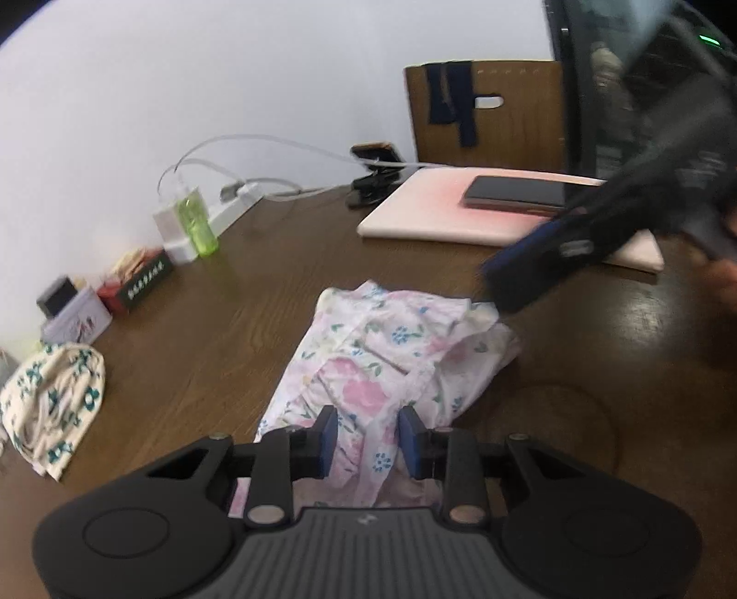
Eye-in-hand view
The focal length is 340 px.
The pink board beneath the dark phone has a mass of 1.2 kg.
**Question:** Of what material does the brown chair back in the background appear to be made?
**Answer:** Wood

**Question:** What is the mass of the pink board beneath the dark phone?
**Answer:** 1.2 kg

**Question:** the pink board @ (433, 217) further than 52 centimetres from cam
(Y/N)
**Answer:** N

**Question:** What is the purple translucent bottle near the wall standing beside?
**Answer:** The translucent bottle is green rather than purple, and it stands beside a white plug-like object.

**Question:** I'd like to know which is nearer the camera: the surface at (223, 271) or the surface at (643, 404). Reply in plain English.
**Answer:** The surface at (643, 404), by the look of it.

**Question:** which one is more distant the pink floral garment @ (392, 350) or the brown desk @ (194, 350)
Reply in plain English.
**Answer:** It's the brown desk.

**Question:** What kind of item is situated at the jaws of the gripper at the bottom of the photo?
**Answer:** Cloth

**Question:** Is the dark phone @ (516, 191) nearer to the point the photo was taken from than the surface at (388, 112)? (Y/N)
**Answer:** Y

